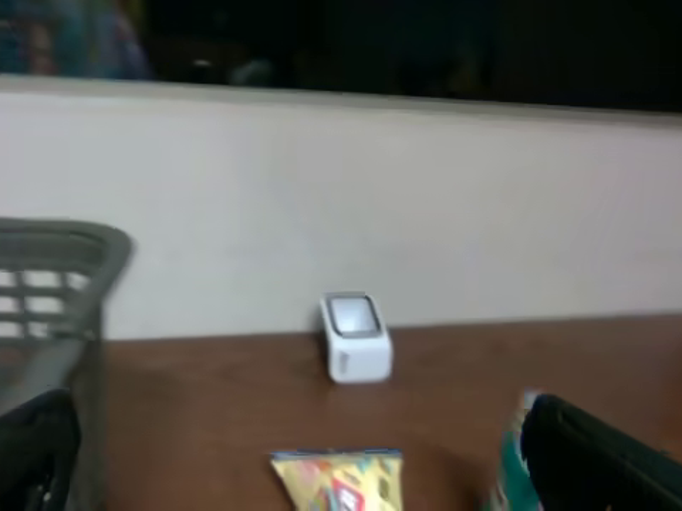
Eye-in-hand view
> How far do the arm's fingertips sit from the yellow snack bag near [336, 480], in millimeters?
~366 mm.
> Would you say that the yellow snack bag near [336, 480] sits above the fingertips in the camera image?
No.
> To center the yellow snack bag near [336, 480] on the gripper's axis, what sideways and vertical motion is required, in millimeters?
Right by 32 mm, down by 294 mm.
